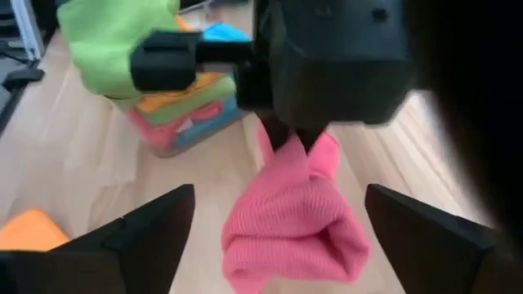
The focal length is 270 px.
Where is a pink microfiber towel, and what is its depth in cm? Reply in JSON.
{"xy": [292, 236], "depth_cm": 14.8}
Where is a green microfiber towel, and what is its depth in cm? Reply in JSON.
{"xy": [106, 25], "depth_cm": 27.0}
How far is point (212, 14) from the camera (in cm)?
54.0
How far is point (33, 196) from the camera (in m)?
0.30
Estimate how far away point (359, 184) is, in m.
0.29
